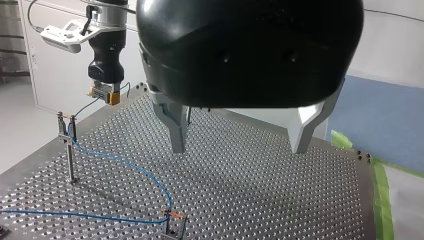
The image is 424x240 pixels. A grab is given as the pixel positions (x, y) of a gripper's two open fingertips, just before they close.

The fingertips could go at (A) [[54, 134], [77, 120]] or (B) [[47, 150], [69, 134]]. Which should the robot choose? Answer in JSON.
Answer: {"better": "A", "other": "misses"}

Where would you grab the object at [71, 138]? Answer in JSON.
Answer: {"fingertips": [[52, 124], [82, 131]]}

